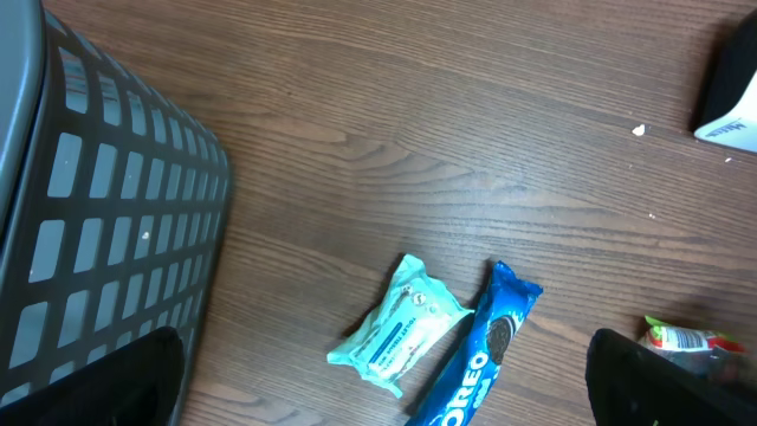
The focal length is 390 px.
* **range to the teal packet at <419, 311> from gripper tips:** 10.6 inches
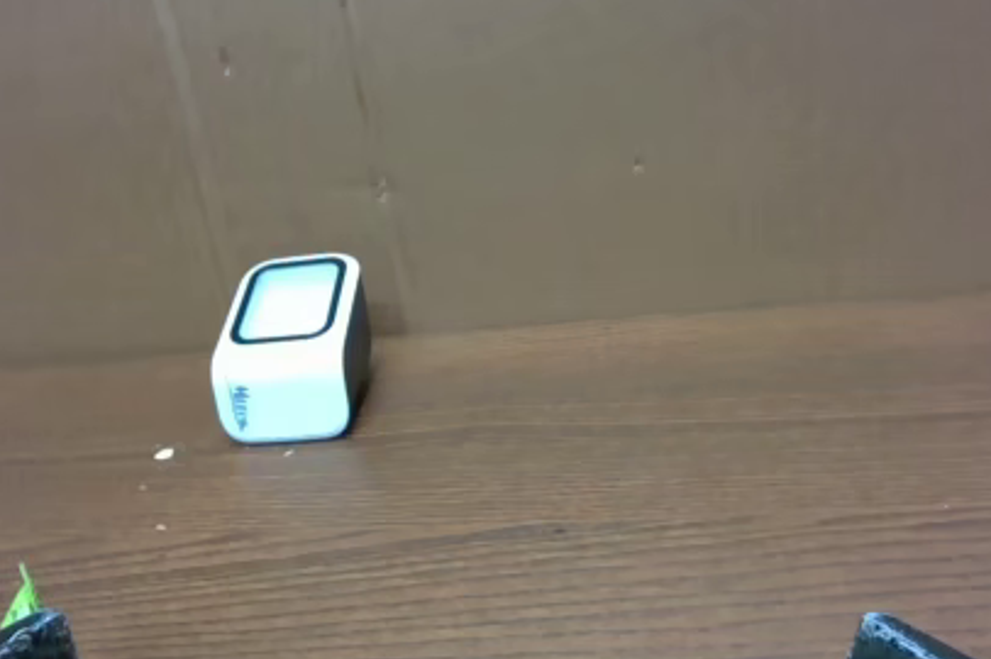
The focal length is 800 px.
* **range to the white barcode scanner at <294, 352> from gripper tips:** 16.6 inches
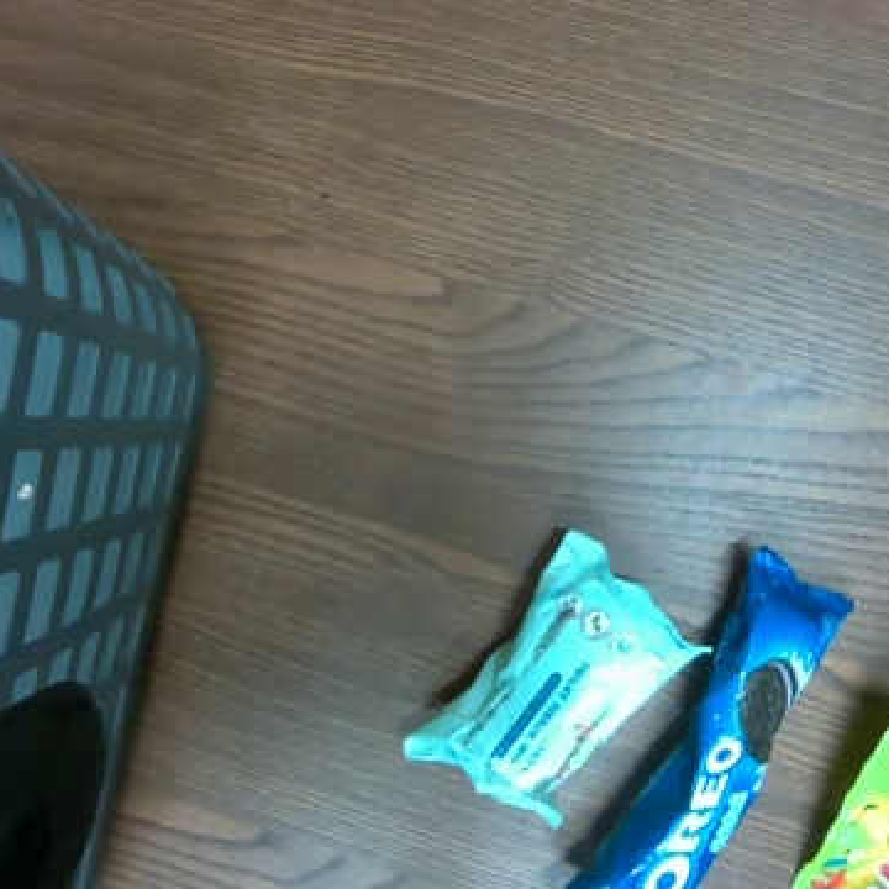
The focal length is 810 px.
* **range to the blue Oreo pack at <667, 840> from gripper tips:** 11.4 inches
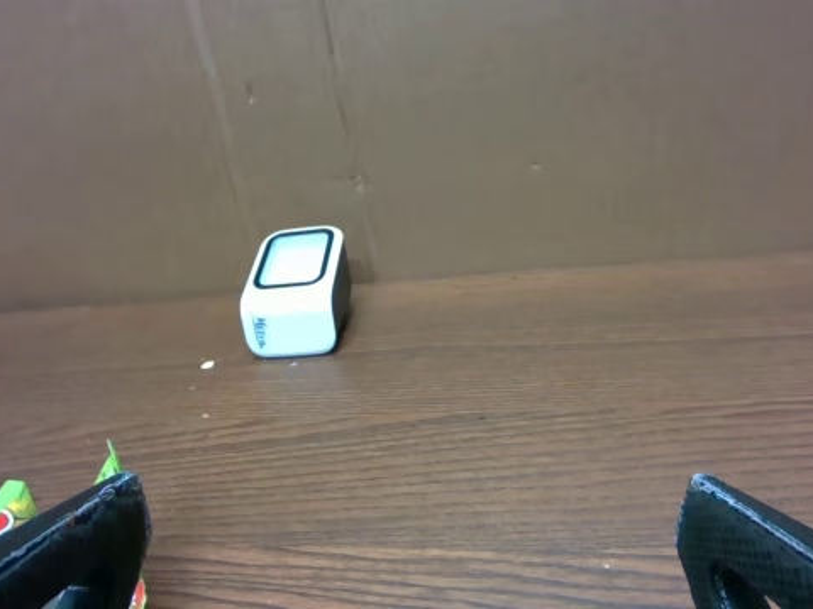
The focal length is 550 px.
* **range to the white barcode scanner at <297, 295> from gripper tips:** 16.6 inches
